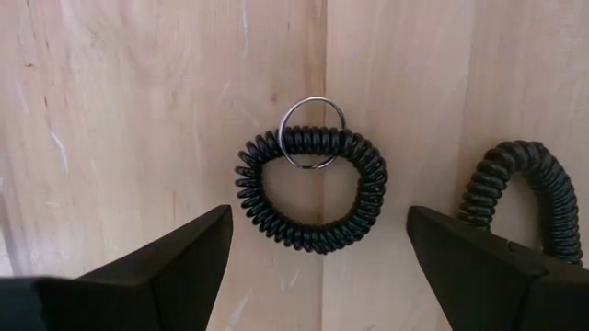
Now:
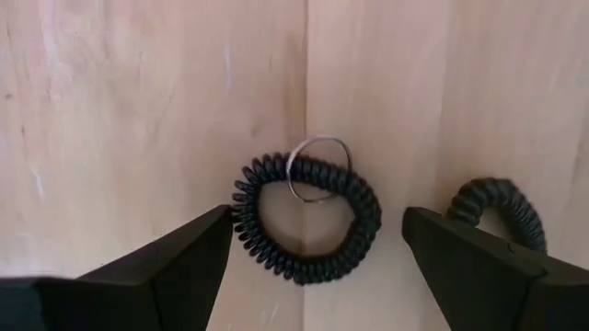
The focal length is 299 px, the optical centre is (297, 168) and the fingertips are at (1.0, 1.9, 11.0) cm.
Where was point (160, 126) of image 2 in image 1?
[178, 93]
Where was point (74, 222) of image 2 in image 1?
[97, 192]
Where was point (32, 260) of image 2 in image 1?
[60, 229]
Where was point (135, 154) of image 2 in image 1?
[154, 123]
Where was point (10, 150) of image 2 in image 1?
[36, 120]
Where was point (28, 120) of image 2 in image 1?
[50, 90]
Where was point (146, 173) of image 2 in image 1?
[165, 141]
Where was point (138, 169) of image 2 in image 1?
[157, 138]
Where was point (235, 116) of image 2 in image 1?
[252, 83]
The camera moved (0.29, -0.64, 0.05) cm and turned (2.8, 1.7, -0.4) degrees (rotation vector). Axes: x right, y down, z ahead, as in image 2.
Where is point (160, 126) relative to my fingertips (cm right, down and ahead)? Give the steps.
Match in image 1: (178, 93)
Lens distortion: small
Corrected for the turn = (178, 93) rotated by (-2.8, -1.7, 0.4) degrees = (169, 107)
Shift in y = 107 - 126 = -19 px
Pixels from centre = 107 - 168 = -61 px
Depth = (focal length * move down - pixels from centre * move ahead) / shift = (299 * (-0.64) - (-61) * 0.05) / (-19) = (-191.36 - (-3.05)) / (-19) = -188.31 / (-19) = 9.9 cm
Right of the camera = (x - centre x) * depth / focal length = (160 - 297) * 9.9 / 299 = -4.5 cm
Down from the camera = (y - centre y) * depth / focal length = (126 - 168) * 9.9 / 299 = -1.4 cm
Offset = (right, down, depth) - fingertips = (-4.5, -1.4, 9.9) - (1.0, 1.9, 11.0) = (-5.5, -3.3, -1.1) cm
Between the fingers? no
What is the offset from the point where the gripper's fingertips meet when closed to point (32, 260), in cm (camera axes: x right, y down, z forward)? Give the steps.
Match in image 1: (60, 229)
Lens distortion: small
Corrected for the turn = (60, 229) rotated by (-2.8, -1.7, 0.4) degrees = (42, 244)
Shift in y = 244 - 260 = -16 px
Pixels from centre = 244 - 168 = 76 px
Depth = (focal length * move down - pixels from centre * move ahead) / shift = (299 * (-0.64) - 76 * 0.05) / (-16) = (-191.36 - 3.8) / (-16) = -195.16 / (-16) = 12.2 cm
Right of the camera = (x - centre x) * depth / focal length = (32 - 297) * 12.2 / 299 = -10.8 cm
Down from the camera = (y - centre y) * depth / focal length = (260 - 168) * 12.2 / 299 = 3.8 cm
Offset = (right, down, depth) - fingertips = (-10.8, 3.8, 12.2) - (1.0, 1.9, 11.0) = (-11.8, 1.9, 1.2) cm
Between the fingers? no
